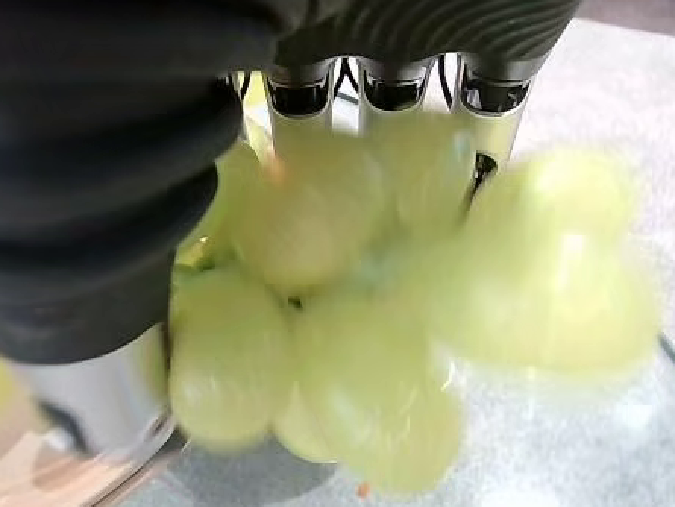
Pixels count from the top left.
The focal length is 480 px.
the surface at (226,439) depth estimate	10.1 centimeters.
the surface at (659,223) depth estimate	67.7 centimeters.
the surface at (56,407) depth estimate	8.3 centimeters.
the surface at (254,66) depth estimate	6.4 centimeters.
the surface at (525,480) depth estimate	47.7 centimeters.
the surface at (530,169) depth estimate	9.3 centimeters.
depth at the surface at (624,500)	46.2 centimeters.
